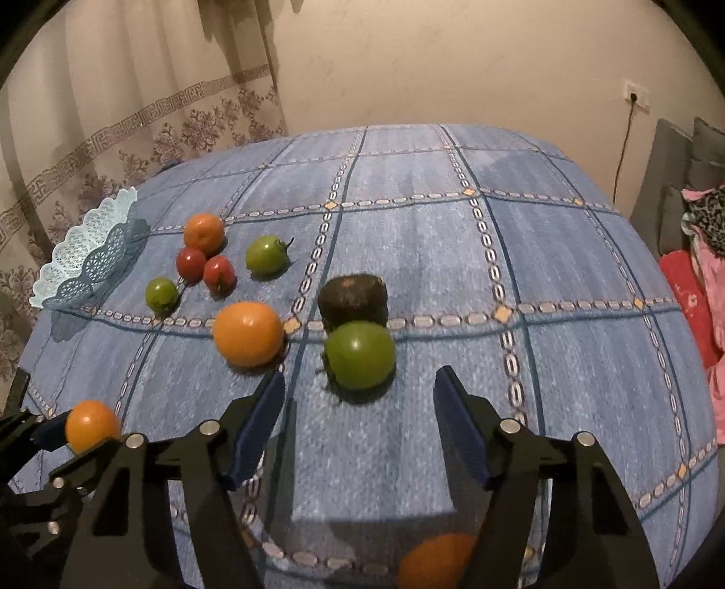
**Question:** I need to know which is nearer the camera, point (433, 400) or point (278, 214).
**Answer:** point (433, 400)

**Question:** Compute the norm of the vector from point (278, 214) to point (433, 400). Report lengths in cm.
**Answer:** 21.3

**Question:** Give the depth of point (168, 365) relative to the camera. Report lengths in cm.
**Answer:** 15.6

**Question:** Determine the distance from point (181, 418) to point (508, 353). Report lengths in cm.
**Answer:** 19.1

